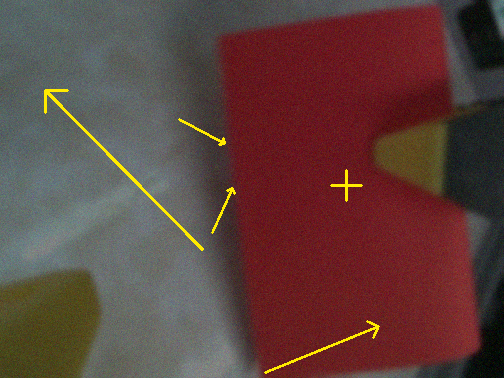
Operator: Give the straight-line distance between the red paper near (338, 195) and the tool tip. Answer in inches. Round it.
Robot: about 5 in
